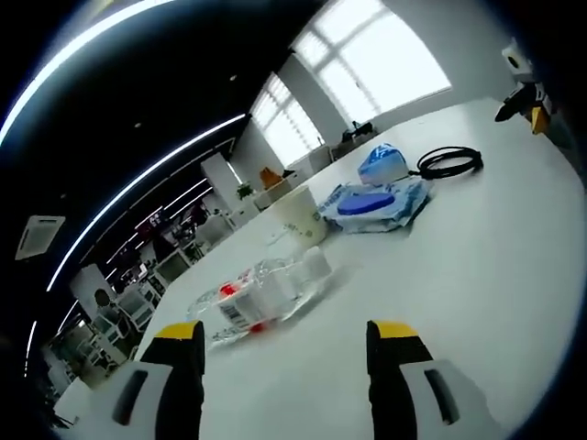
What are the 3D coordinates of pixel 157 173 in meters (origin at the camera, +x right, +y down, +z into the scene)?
(-3.154, -1.388, 3.677)

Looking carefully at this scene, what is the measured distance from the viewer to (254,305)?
0.176 metres

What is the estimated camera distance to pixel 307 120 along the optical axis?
3.123 meters

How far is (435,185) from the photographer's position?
229 millimetres

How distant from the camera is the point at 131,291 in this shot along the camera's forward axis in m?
2.157

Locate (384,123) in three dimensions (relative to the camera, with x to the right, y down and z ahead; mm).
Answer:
(1238, -1435, 2053)

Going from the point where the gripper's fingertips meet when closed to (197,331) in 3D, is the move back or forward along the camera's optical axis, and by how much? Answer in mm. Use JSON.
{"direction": "back", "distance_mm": 36}

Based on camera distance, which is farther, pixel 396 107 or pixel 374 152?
pixel 396 107

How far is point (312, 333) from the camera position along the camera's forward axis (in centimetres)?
15.4

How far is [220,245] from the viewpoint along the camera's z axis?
90.1 cm

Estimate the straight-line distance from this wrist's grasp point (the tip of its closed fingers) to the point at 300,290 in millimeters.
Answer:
73

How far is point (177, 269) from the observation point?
7.174 ft

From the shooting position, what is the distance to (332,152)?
255.5cm

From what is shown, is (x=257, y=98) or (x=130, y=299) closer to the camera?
(x=130, y=299)

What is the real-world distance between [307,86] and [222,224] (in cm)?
260.3

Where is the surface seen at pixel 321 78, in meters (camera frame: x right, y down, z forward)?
(0.479, -2.393, 2.303)

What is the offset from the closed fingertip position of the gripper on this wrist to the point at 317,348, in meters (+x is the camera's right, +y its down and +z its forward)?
(0.024, 0.043, 0.011)

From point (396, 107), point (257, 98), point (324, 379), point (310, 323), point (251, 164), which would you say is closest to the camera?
point (324, 379)

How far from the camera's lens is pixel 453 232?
14.1cm

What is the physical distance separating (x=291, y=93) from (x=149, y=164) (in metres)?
3.160

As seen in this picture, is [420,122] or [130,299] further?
[130,299]

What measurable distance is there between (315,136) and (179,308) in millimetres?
3516

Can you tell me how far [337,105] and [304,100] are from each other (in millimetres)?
698

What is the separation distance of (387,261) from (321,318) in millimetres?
85

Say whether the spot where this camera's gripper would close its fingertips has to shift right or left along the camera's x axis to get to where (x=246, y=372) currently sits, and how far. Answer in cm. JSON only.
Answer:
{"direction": "left", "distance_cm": 3.9}

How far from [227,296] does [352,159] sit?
926mm

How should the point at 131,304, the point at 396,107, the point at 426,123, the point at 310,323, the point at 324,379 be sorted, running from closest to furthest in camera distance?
the point at 324,379 < the point at 310,323 < the point at 426,123 < the point at 396,107 < the point at 131,304
